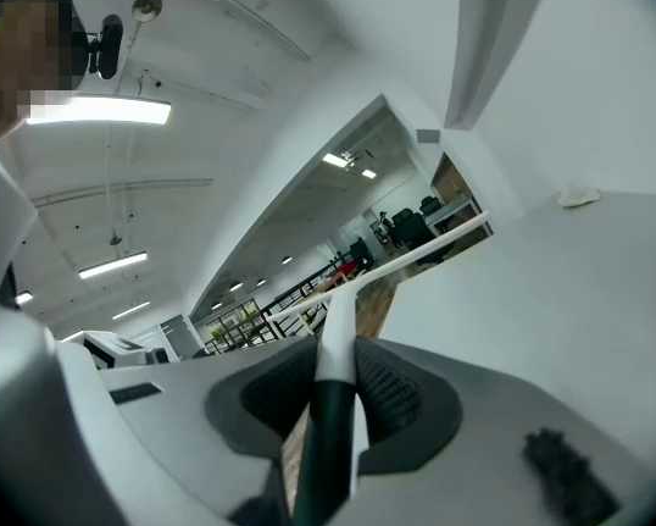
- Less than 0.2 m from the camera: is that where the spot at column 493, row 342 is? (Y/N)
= N
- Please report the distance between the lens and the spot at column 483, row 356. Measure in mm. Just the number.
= 281
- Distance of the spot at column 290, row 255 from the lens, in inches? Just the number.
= 217.9
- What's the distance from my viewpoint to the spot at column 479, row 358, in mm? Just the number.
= 285
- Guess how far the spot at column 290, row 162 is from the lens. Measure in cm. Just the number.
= 200.5
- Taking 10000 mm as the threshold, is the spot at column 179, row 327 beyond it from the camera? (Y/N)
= N
